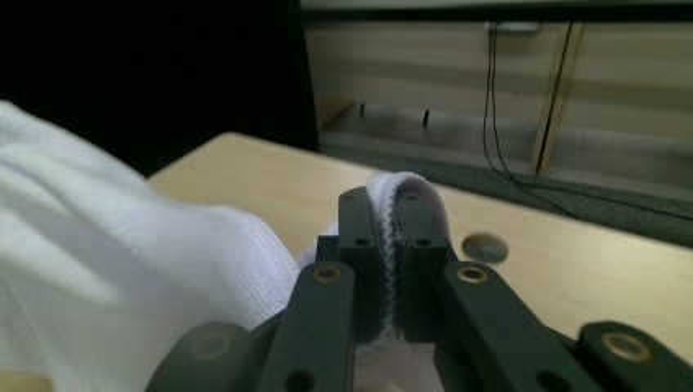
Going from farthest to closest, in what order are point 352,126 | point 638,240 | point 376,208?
point 352,126, point 638,240, point 376,208

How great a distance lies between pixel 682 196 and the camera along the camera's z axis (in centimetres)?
128.8

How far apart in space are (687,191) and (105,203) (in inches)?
70.45

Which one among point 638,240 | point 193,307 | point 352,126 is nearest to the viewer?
point 193,307

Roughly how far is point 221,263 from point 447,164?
1.60 m

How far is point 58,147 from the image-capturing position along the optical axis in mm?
179

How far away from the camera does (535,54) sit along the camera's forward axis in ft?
4.03

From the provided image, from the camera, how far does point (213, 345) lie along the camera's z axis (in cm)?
5.4

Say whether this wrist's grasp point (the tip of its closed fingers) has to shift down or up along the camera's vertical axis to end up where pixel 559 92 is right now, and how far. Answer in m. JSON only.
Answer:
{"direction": "up", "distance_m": 0.375}

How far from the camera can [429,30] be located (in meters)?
1.37

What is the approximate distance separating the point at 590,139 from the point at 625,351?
1921 millimetres

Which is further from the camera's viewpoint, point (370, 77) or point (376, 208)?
point (370, 77)

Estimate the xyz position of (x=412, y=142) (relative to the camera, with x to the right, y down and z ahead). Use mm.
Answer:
(343, -270, 1827)

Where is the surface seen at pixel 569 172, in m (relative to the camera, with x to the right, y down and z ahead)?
(0.933, -0.097, 1.472)

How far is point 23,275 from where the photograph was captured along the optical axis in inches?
5.91

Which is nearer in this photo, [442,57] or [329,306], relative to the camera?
[329,306]

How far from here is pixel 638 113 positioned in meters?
1.18

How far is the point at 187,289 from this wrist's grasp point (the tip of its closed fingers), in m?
0.08

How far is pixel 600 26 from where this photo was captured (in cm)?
109.7

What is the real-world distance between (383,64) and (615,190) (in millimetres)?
1055

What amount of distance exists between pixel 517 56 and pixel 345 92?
30.46 inches

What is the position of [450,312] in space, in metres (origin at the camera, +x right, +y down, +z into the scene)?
(0.020, 0.023, 0.068)

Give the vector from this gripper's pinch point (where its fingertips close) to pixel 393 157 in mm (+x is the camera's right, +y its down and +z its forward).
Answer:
(222, -192, 1632)

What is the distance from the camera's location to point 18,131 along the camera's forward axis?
0.577 feet

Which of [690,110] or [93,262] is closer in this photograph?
[93,262]

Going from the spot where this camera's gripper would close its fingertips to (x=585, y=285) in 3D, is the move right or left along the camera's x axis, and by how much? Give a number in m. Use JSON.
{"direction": "right", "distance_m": 0.222}

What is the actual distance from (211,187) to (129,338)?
0.44 meters
